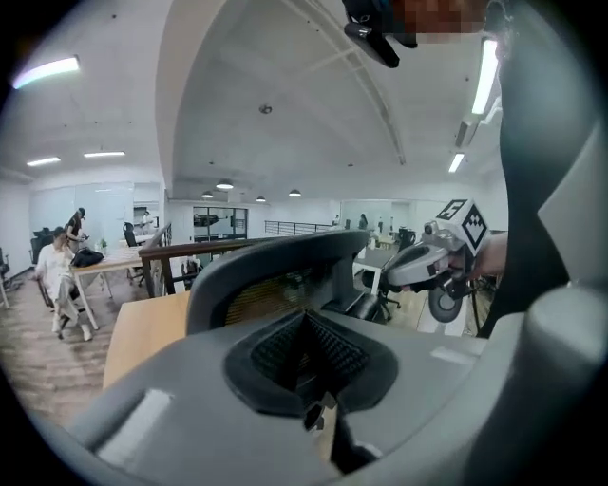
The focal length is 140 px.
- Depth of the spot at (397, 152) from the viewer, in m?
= 3.420
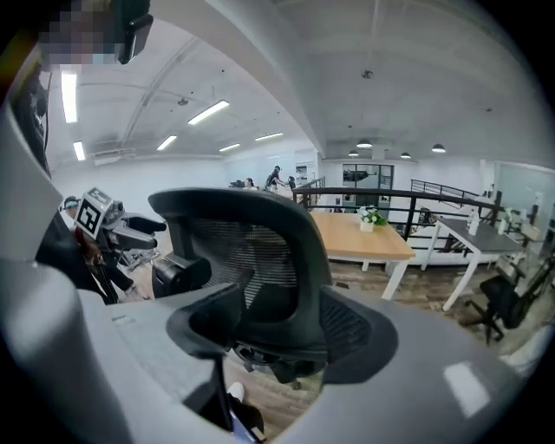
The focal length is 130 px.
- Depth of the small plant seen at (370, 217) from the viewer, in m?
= 0.865
